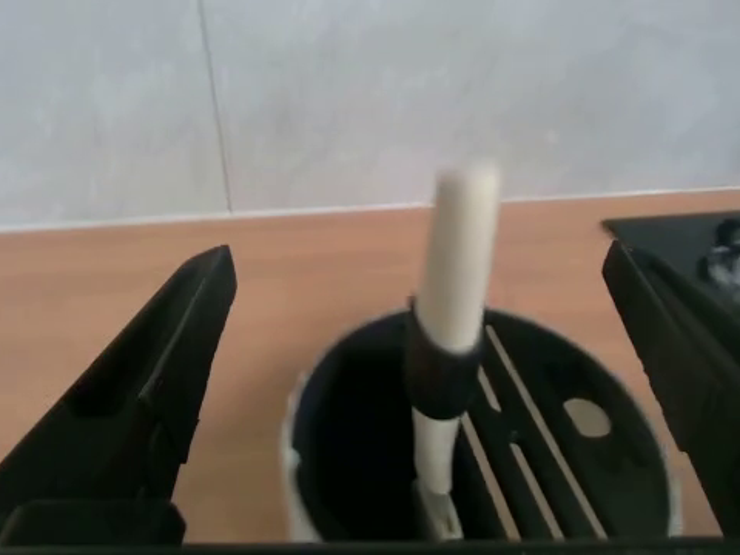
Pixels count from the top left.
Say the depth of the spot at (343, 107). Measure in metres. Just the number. 0.598
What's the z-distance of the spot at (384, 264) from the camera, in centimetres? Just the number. 56.4
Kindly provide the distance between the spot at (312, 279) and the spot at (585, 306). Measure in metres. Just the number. 0.292
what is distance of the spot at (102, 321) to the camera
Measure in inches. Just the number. 18.1
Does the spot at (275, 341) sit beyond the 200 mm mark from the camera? Yes.
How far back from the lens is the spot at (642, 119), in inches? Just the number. 26.4
